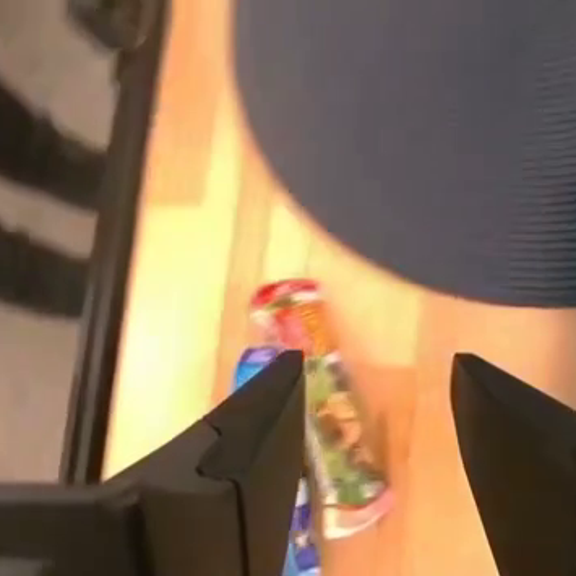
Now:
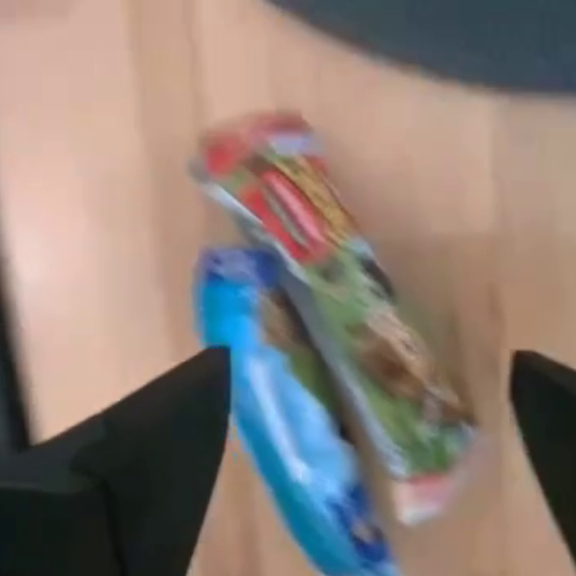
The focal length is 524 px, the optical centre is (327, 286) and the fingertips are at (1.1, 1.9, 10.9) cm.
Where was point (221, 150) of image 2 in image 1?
[267, 294]
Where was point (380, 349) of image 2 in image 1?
[330, 420]
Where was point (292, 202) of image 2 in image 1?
[300, 326]
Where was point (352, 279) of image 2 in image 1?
[325, 375]
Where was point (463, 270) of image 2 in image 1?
[392, 386]
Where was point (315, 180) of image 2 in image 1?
[316, 317]
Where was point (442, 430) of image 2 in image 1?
[362, 478]
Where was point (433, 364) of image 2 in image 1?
[361, 434]
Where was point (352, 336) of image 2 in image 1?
[317, 409]
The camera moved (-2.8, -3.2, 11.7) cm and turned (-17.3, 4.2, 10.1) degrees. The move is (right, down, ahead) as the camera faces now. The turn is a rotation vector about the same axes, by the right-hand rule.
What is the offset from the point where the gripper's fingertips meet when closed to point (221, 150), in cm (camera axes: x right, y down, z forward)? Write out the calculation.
Same point in image 1: (267, 294)
Lens distortion: small
With the camera's turn undone = (267, 294) rotated by (17.3, -4.2, -10.1) degrees = (212, 146)
Shift in x = 212 - 221 = -9 px, too small to triangulate
Depth ~ 15.6 cm
Right of the camera = (x - centre x) * depth / focal length = (221 - 327) * 15.6 / 524 = -3.2 cm
Down from the camera = (y - centre y) * depth / focal length = (150 - 286) * 15.6 / 524 = -4.0 cm
Offset = (right, down, depth) - fingertips = (-3.2, -4.0, 15.6) - (1.1, 1.9, 10.9) = (-4.3, -5.9, 4.7) cm
Between the fingers? no
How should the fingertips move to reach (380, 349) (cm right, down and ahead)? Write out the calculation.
Same point in image 1: (330, 420)
Lens distortion: small
With the camera's turn undone = (330, 420) rotated by (17.3, -4.2, -10.1) degrees = (301, 261)
Shift in y = 261 - 349 = -88 px
Pixels from centre = 261 - 286 = -25 px
Depth = (focal length * move down - pixels from centre * move ahead) / shift = (524 * (-3.2) - (-25) * 11.7) / (-88) = (-1676.8 - (-292.5)) / (-88) = -1384.3 / (-88) = 15.7 cm
Right of the camera = (x - centre x) * depth / focal length = (380 - 327) * 15.7 / 524 = 1.6 cm
Down from the camera = (y - centre y) * depth / focal length = (349 - 286) * 15.7 / 524 = 1.9 cm
Offset = (right, down, depth) - fingertips = (1.6, 1.9, 15.7) - (1.1, 1.9, 10.9) = (0.5, 0.0, 4.8) cm
Between the fingers? no
